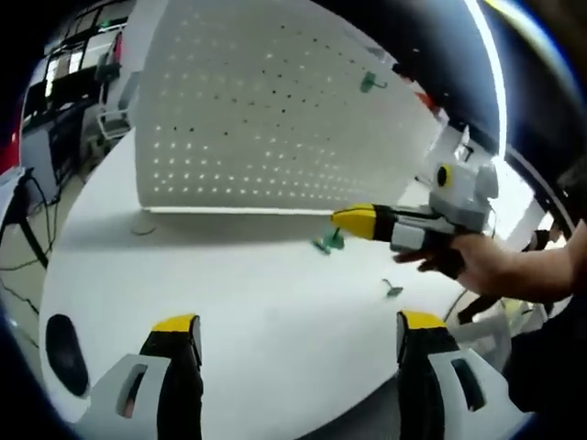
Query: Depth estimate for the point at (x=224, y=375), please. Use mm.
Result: 156 millimetres.
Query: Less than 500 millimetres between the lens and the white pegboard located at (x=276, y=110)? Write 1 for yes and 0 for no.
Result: 1
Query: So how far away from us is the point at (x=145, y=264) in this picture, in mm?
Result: It's about 211 millimetres away.
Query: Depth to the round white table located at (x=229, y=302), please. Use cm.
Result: 23.1 centimetres, roughly.
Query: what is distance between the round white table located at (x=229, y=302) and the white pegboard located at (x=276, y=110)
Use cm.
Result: About 28.0 centimetres apart.
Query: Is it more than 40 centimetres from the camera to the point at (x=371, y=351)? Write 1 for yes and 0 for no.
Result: 0
